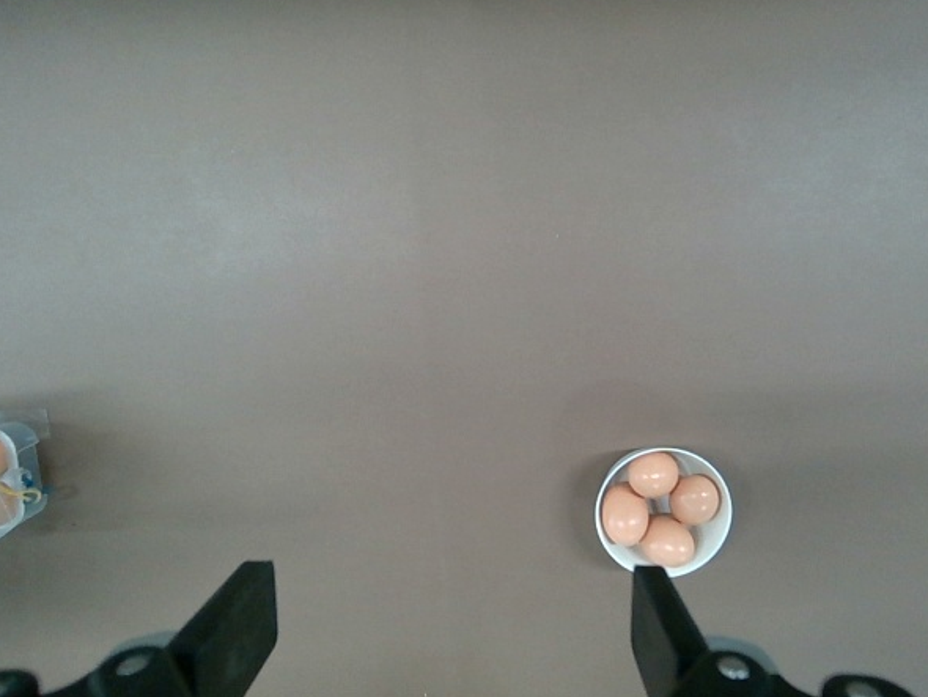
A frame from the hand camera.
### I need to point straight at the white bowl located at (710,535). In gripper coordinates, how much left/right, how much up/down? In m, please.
Shift 0.200m to the right and 0.141m down.

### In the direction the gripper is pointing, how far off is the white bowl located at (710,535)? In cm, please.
35.6cm.

